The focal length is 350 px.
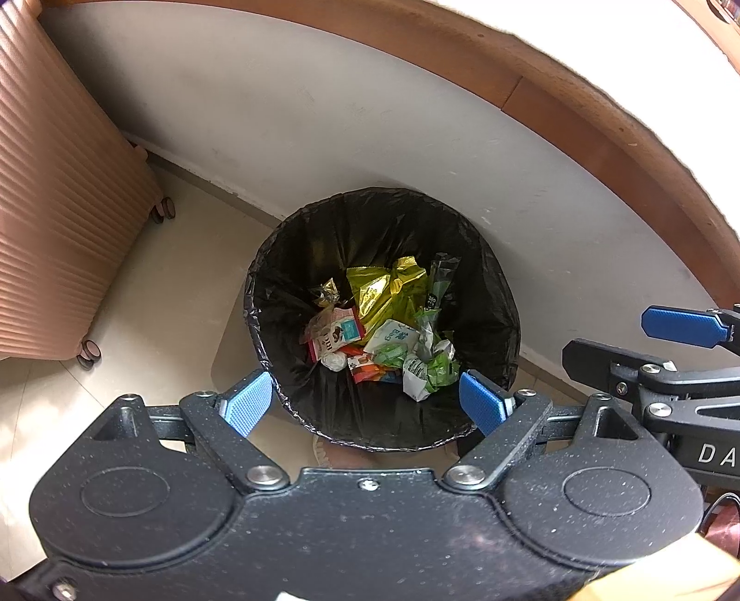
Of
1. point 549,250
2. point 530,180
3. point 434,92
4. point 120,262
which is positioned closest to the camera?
point 434,92

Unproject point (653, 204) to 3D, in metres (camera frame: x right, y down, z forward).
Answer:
(0.189, -0.058, 0.164)

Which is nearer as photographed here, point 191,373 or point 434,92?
point 434,92

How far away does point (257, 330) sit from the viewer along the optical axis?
32.8 centimetres

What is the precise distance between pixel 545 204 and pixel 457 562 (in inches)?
12.22

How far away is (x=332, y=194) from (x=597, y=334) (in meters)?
0.450

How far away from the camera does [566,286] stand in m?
0.378

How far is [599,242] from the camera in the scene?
0.911 ft

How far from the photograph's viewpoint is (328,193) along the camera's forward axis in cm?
49.0

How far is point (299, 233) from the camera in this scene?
37.7 cm

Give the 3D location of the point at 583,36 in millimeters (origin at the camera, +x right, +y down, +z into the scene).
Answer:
(120, -141, 123)

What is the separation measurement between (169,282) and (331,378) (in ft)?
1.657

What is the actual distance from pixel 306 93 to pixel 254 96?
87 mm

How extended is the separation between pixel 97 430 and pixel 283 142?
0.421m

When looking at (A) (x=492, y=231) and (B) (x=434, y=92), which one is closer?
(B) (x=434, y=92)

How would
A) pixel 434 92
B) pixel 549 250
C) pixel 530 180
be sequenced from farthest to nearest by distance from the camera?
pixel 549 250
pixel 530 180
pixel 434 92

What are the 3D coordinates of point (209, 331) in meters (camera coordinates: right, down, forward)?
(-0.347, 0.087, 0.700)

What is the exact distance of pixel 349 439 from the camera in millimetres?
326

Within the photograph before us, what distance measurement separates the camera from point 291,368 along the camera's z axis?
384 millimetres

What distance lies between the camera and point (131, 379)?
2.159ft

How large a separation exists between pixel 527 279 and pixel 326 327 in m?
0.277

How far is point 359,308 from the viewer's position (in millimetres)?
465

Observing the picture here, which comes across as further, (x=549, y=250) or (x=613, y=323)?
(x=613, y=323)
